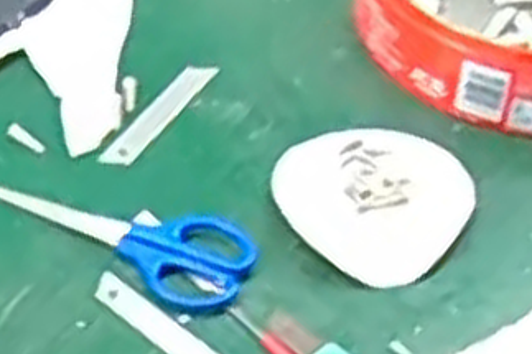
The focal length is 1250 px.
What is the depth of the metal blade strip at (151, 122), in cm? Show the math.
Edge pixels: (205, 66), (110, 165)
Real span ≈ 8.8 cm
Apparent span = √((205 − 110)² + (165 − 66)²) = 137 px
Distance = focal length × real span ÷ apparent span = 1250 × 8.8 ÷ 137 = 80.3 cm
